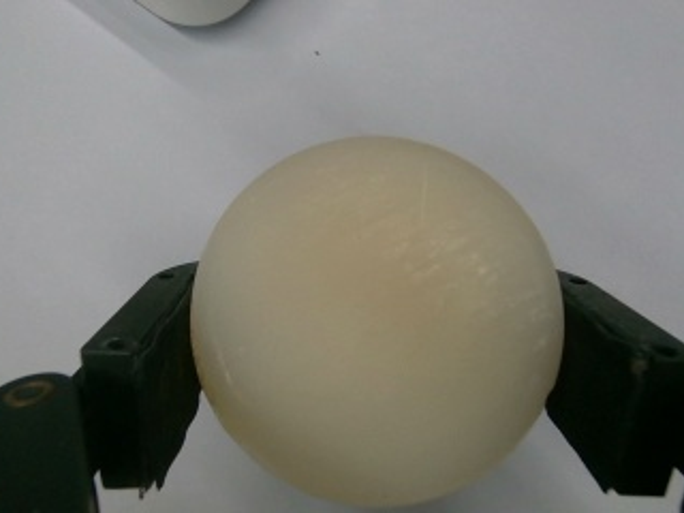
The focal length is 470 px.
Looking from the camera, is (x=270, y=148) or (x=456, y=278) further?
(x=270, y=148)

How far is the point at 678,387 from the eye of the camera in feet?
0.218

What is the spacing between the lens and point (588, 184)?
154 millimetres

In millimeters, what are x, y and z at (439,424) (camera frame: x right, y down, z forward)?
(14, 25, 69)

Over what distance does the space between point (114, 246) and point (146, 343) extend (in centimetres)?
9.4

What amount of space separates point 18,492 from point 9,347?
4.49 inches

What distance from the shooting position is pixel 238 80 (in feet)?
0.533

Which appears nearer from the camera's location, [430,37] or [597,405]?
[597,405]

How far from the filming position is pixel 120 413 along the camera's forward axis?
0.203 ft

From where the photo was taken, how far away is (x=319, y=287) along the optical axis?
0.231ft

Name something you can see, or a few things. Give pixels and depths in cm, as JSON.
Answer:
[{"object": "soap", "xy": [377, 319], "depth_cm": 7.0}]

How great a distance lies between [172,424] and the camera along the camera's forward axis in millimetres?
72

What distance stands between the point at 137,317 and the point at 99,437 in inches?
0.70

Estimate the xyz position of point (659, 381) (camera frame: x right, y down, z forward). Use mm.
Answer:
(44, 17, 66)

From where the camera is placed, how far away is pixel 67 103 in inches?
6.24

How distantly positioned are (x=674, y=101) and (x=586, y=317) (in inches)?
5.08

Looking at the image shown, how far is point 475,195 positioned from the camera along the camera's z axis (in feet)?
0.249

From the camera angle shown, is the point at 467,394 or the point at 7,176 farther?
the point at 7,176
